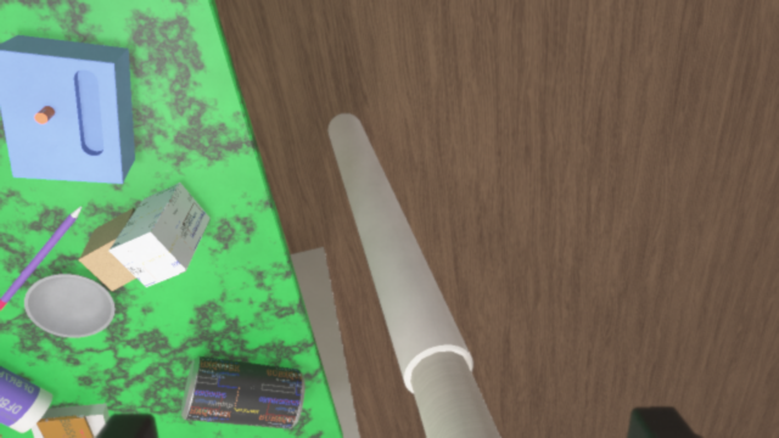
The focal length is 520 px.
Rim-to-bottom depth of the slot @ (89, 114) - 1 centimeter
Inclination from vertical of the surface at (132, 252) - 77 deg
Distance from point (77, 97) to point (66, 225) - 14 centimeters
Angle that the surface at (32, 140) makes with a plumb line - 90 deg
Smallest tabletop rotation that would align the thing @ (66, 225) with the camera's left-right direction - 44 deg
